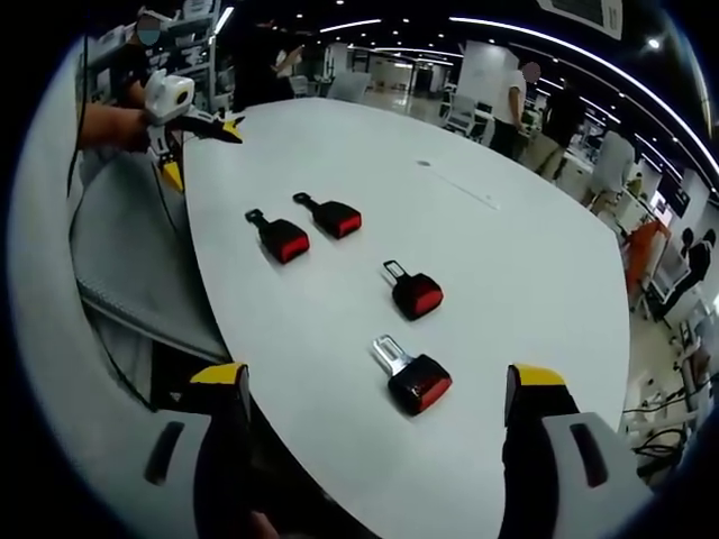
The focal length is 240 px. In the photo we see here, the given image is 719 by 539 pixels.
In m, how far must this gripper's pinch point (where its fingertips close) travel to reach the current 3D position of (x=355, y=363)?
0.130

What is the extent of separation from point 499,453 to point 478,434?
0.136ft

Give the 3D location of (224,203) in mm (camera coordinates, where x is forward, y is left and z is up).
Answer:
(436, 308, 141)

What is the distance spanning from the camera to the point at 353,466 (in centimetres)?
16.6

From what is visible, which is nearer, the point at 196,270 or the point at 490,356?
the point at 490,356

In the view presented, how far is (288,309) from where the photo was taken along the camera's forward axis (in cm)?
28.5

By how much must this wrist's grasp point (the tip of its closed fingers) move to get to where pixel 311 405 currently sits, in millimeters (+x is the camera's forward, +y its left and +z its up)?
(81, 59, -76)

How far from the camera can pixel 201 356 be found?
0.196m

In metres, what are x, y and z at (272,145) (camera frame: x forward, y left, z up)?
(0.716, 0.333, 0.438)

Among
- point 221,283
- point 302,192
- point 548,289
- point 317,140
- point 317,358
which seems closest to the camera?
point 317,358

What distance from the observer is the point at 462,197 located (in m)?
0.596

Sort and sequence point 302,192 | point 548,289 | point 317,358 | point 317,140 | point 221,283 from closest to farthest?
point 317,358
point 221,283
point 548,289
point 302,192
point 317,140

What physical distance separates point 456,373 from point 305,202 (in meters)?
0.399

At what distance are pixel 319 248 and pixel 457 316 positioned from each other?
0.231 metres

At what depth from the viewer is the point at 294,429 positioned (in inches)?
7.30

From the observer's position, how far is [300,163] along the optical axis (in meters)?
0.607

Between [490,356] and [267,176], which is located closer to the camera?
[490,356]

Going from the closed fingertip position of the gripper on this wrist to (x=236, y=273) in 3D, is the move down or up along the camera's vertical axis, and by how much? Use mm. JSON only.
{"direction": "up", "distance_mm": 55}

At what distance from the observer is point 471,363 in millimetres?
259

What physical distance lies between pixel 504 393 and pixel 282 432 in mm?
258

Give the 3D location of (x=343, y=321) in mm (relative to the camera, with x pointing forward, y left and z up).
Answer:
(284, 28, -64)

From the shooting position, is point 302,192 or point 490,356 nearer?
point 490,356

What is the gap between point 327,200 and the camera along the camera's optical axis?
481 millimetres

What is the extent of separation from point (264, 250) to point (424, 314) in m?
0.257

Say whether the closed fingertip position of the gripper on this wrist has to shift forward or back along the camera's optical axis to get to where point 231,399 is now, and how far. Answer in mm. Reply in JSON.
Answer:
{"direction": "back", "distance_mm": 57}

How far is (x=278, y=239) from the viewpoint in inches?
12.74

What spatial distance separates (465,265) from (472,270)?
0.047ft
